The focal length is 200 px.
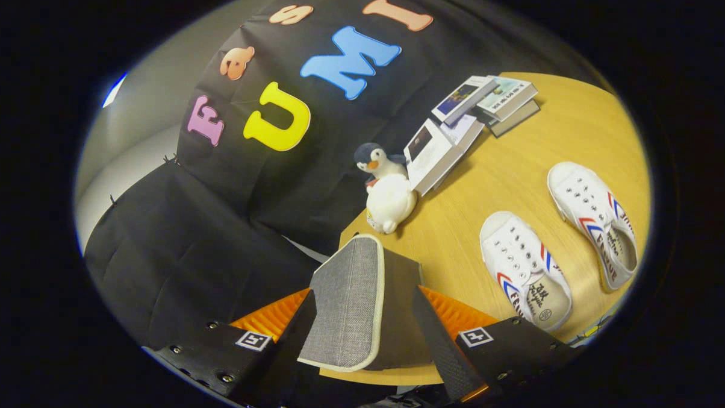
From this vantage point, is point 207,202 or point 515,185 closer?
point 515,185

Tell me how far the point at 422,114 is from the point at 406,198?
1.568 ft

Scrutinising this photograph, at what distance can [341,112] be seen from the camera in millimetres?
745

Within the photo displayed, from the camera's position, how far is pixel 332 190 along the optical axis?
3.202ft

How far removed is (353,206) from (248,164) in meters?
0.623

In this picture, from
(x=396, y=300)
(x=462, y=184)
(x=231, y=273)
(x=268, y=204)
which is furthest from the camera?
(x=268, y=204)

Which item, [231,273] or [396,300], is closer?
[396,300]

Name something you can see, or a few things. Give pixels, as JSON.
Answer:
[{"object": "ribbed orange panel", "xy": [273, 317]}, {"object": "square black-and-white marker", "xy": [254, 340]}, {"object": "black block", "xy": [213, 357]}]

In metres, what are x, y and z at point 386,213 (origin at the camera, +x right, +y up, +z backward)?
(0.065, -0.030, -0.539)

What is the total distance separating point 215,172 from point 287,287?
0.871 metres

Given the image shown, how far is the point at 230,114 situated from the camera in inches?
28.99

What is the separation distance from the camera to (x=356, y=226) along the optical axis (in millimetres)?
918

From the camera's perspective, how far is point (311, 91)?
0.684 meters

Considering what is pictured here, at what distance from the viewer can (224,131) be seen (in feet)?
2.585

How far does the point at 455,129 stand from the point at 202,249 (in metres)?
1.169

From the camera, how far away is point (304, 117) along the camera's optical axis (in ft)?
2.491

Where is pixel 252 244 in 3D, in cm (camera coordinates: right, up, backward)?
(-59.4, -24.2, -93.0)

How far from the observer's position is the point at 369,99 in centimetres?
70.0
